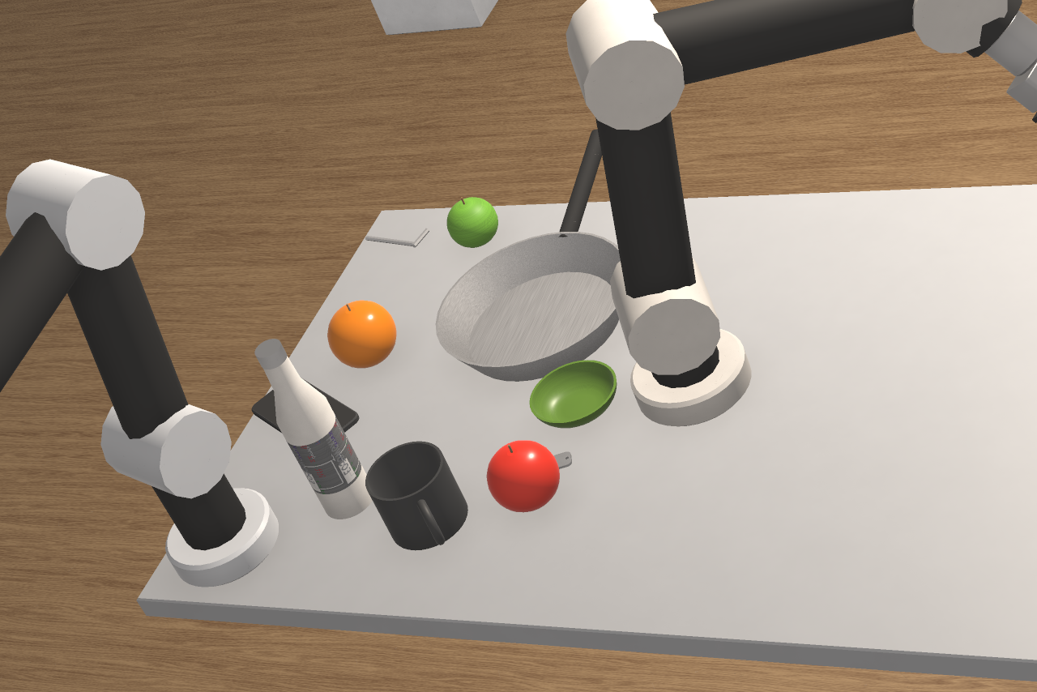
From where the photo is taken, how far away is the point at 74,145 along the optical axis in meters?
4.802

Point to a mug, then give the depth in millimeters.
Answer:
[416, 495], 2256 millimeters

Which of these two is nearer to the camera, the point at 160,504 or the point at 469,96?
the point at 160,504

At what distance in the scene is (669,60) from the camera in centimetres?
205.0

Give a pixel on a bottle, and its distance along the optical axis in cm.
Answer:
(314, 436), 231.3 cm

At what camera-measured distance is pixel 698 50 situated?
208.7 centimetres

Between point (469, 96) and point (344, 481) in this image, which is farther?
point (469, 96)

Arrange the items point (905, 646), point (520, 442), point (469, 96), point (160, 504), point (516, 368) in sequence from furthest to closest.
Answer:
point (469, 96) > point (160, 504) > point (516, 368) > point (520, 442) > point (905, 646)

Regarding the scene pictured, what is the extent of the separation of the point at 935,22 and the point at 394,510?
0.753 m

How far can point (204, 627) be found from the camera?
3399mm

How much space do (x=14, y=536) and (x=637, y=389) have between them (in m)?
1.775

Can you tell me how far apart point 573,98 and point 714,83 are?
299mm

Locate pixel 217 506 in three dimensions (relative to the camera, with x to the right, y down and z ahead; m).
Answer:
(-0.329, 0.176, 2.345)

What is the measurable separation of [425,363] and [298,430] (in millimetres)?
289

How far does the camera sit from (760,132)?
3922 millimetres

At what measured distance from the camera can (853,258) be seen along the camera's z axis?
95.68 inches

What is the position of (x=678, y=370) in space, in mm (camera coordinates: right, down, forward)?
(169, 26, 2269)

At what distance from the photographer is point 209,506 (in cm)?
233.7

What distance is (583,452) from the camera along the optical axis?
2.334 metres
